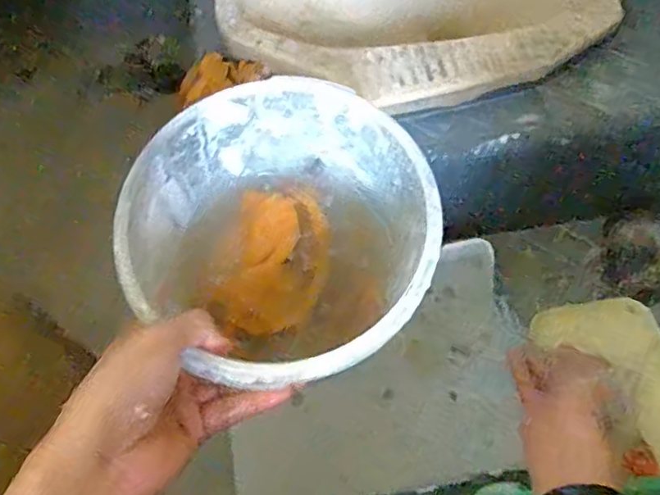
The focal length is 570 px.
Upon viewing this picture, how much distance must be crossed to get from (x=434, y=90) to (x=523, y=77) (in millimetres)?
105

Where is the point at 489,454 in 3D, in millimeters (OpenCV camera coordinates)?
(183, 238, 667)

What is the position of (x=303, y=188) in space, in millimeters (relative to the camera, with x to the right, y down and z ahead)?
(-23, -51, 495)

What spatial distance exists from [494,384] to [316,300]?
32.9cm

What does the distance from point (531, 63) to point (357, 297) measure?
0.386 metres

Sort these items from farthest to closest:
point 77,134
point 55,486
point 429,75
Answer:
1. point 77,134
2. point 429,75
3. point 55,486

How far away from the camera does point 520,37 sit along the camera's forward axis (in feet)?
2.245

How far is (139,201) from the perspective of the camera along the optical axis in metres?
0.392

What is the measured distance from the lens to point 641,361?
64.7 cm

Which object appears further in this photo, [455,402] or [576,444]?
[455,402]

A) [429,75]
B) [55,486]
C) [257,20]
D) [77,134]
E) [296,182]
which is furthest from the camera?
[77,134]

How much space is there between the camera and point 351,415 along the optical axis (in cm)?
68.1

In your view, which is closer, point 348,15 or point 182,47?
point 348,15

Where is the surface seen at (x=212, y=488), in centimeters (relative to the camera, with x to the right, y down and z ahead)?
(-12.8, 26.3, 62.0)

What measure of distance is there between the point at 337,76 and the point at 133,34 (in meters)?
0.508

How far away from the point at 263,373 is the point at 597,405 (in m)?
0.277

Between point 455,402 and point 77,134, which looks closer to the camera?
point 455,402

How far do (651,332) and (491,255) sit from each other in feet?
0.635

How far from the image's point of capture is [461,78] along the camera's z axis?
660 mm

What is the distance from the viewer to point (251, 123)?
0.439 m

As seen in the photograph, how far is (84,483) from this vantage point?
10.25 inches

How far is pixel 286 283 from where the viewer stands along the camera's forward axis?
46.5 cm

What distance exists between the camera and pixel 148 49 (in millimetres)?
1027
